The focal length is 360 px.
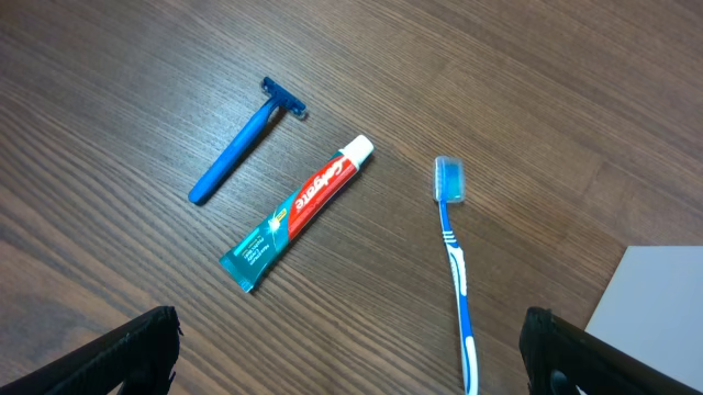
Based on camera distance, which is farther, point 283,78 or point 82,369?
point 283,78

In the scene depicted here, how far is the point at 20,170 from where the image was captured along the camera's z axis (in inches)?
10.48

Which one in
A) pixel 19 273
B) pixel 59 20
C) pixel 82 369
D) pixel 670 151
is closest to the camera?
pixel 82 369

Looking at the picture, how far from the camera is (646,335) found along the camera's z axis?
0.237m

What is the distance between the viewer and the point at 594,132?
1.032ft

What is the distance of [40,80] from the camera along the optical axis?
27.7 centimetres

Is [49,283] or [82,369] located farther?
[49,283]

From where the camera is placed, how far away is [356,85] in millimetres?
301

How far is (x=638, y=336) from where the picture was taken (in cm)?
24.2

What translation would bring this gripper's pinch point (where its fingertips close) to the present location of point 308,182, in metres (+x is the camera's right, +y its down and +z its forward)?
(-0.032, -0.046, 0.172)

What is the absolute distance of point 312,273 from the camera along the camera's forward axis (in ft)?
0.901

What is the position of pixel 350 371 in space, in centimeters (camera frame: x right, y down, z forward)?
(-0.1, 13.0, 26.7)

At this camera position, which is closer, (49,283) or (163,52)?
(49,283)

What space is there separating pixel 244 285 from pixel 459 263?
0.162 m

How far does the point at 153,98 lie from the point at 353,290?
220 millimetres

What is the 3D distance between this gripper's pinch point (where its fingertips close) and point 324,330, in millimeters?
188

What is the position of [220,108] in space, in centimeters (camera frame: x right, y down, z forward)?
(-10.7, -7.3, 28.7)

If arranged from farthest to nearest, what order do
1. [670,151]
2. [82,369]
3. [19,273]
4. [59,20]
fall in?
1. [670,151]
2. [59,20]
3. [19,273]
4. [82,369]

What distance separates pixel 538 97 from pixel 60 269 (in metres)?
0.409

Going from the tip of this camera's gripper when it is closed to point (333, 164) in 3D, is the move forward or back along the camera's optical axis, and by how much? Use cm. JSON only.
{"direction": "forward", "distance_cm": 17.3}

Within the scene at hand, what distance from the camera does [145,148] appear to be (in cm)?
27.7

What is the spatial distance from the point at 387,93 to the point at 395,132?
0.034 meters

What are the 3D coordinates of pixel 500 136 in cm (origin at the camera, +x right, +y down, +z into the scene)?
(12.7, -5.3, 30.5)

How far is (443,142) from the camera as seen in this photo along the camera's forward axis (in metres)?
0.300

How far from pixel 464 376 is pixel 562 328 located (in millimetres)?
221

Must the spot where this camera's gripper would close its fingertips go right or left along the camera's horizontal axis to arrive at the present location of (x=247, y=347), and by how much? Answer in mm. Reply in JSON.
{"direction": "left", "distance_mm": 77}

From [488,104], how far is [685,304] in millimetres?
196
